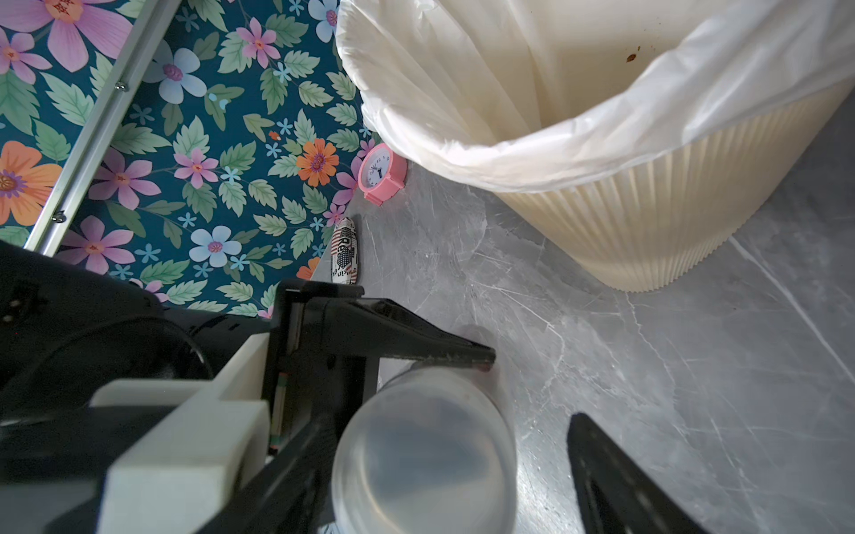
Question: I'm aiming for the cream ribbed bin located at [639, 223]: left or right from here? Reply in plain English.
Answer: right

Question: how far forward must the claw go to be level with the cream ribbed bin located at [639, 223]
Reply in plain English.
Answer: Approx. 3.0 in.

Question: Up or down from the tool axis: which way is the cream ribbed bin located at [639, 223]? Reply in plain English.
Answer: The gripper should go up.

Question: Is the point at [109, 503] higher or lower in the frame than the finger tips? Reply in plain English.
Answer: In the frame, the point at [109, 503] appears lower than the finger tips.

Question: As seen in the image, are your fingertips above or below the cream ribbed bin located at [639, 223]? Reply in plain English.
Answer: In the image, the fingertips are below the cream ribbed bin located at [639, 223].

